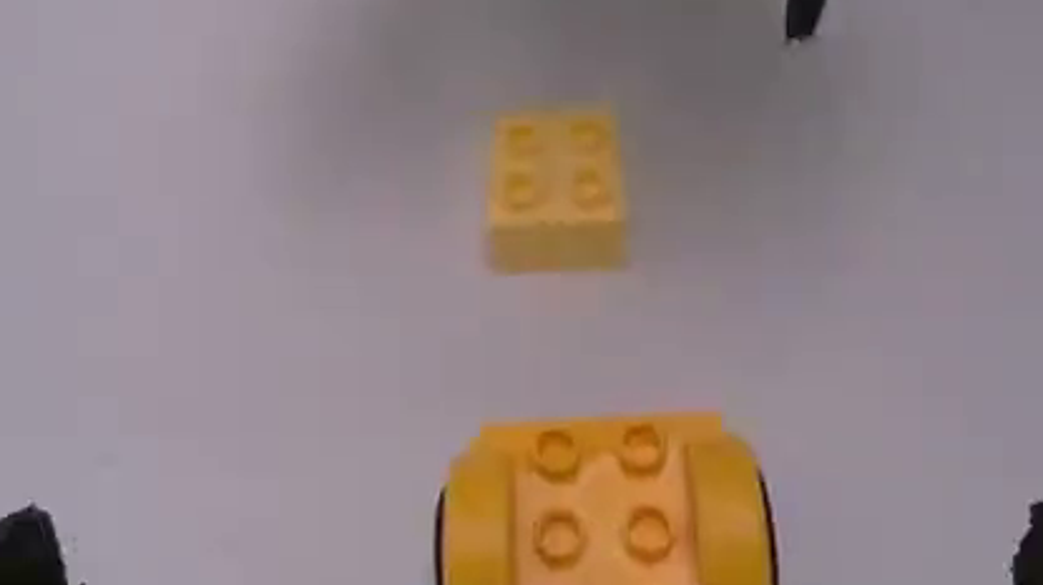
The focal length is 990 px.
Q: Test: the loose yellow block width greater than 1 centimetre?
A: Yes
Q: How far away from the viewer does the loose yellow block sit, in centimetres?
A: The camera is 22.8 centimetres from the loose yellow block.
